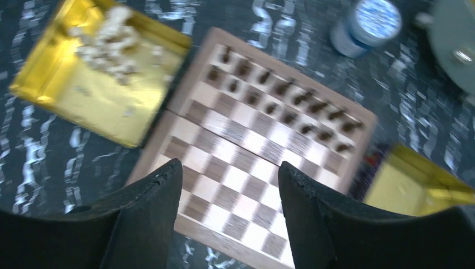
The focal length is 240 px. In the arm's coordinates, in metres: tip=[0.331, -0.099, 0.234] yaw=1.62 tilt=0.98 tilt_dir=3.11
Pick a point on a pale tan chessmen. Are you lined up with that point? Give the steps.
Pale tan chessmen: pixel (116, 27)
Spot straight below the gripper: (213, 163)
Error right in the picture ≈ -0.133 m
Error up in the picture ≈ 0.180 m
Picture right, in the arm's axes = (cos(yaw), sin(yaw)) = (cos(1.62), sin(1.62)) = (-0.049, 0.999)
Picture up, in the arm's axes = (-sin(yaw), cos(yaw)) = (-0.999, -0.049)
Move = error right * picture right + error up * picture up = -0.133 * (-0.049, 0.999) + 0.180 * (-0.999, -0.049) = (-0.173, -0.142) m
Target = tip + move = (0.331, -0.099) + (-0.173, -0.142) = (0.158, -0.241) m
Length of the move = sqrt((-0.173)^2 + (-0.142)^2) = 0.224 m
Lined up (within 0.02 m)? 0.224 >= 0.02, so no
